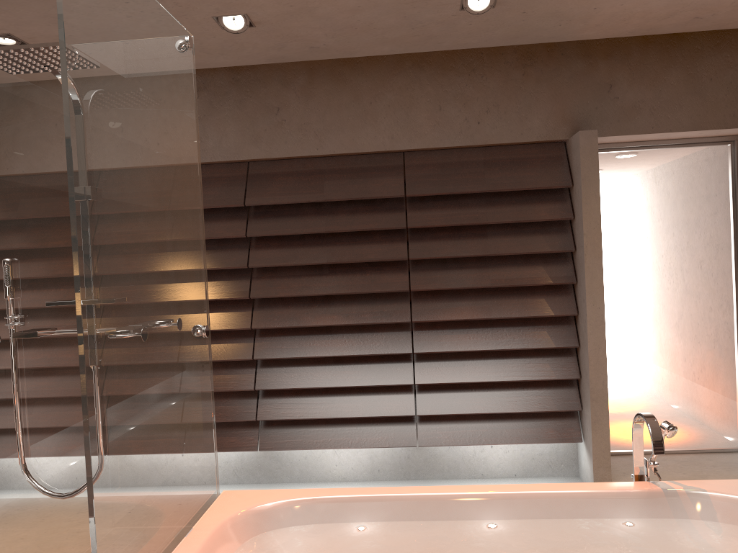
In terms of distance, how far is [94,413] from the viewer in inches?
60.2

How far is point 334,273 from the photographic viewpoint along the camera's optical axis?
3935 millimetres

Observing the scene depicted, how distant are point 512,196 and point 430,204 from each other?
50 centimetres

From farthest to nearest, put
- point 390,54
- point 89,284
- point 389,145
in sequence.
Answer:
point 389,145 > point 390,54 > point 89,284

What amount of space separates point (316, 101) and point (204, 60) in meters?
0.71

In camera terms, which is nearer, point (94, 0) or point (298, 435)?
point (94, 0)

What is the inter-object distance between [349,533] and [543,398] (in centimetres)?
201

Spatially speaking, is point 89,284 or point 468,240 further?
point 468,240

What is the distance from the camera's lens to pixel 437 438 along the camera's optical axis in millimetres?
3872

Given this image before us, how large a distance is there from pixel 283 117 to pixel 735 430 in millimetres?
3471

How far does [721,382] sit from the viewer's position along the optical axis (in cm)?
406

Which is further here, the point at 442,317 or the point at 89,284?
the point at 442,317

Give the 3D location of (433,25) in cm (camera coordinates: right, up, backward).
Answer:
(32, 126, -321)

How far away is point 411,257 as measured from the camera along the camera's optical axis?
383 cm

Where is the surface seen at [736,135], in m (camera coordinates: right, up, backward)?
(2.29, 0.88, -3.97)

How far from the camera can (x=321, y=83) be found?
392 centimetres

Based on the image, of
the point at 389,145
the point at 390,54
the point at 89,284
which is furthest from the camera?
the point at 389,145

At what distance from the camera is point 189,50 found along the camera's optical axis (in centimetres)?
231

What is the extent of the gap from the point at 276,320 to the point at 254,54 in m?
1.55

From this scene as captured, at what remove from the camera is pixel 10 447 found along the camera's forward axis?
245 cm

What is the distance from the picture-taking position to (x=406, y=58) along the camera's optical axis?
387 cm

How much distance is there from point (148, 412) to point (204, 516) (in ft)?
1.79

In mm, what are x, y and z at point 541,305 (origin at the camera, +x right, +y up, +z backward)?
(1029, -174, -3809)
